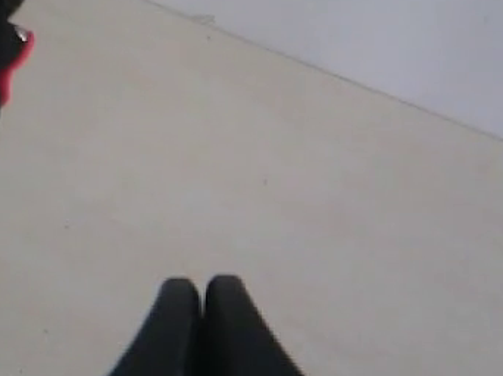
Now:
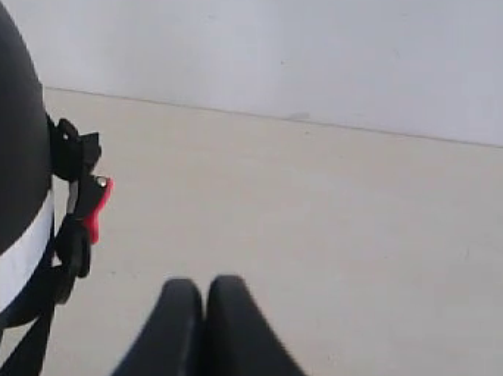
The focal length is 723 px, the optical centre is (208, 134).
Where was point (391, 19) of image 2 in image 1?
out of view
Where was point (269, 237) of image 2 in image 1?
[152, 137]
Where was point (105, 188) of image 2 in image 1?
[25, 43]
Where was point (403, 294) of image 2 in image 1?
[276, 220]
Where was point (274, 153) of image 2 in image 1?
[170, 50]
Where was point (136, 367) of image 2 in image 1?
on the gripper
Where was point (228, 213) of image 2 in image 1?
[112, 103]
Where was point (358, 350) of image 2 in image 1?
[223, 267]
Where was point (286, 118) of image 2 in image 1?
[189, 16]
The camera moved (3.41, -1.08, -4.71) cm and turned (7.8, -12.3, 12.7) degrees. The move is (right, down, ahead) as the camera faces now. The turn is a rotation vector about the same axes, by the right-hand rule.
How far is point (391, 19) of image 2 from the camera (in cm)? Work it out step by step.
In image 1: out of view, so can't triangulate
Depth ≈ 58.1 cm
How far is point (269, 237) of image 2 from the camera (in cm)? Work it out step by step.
In image 1: (152, 137)
Lens distortion: small
With the camera's turn undone = (152, 137) rotated by (-7.8, 12.3, -12.7) degrees = (320, 231)
Shift in x = 320 - 269 = 51 px
Pixels from centre = 320 - 208 = 112 px
Depth = (focal length · move right - pixels from centre · move ahead) / shift = (723 · 3.41 - 112 · (-4.71)) / 51 = (2465.43 - (-527.52)) / 51 = 2992.95 / 51 = 58.7 cm
